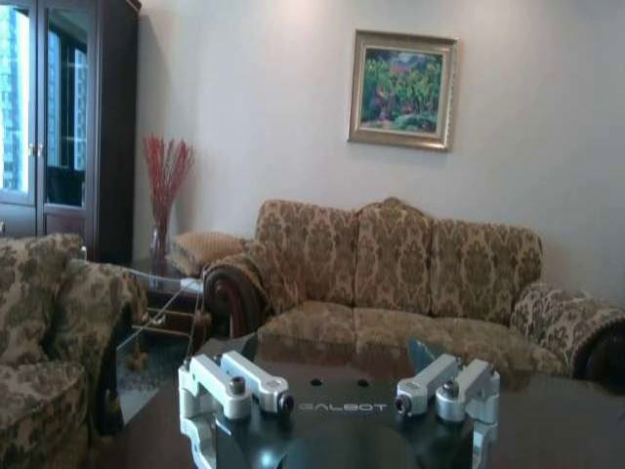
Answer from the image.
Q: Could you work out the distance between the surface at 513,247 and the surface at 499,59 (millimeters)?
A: 1127
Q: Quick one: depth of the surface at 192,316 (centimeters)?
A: 184.6
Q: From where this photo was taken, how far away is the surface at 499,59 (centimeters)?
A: 246.0
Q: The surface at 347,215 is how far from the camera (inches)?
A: 91.6
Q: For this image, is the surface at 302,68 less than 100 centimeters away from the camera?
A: no
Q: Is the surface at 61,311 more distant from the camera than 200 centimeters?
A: no
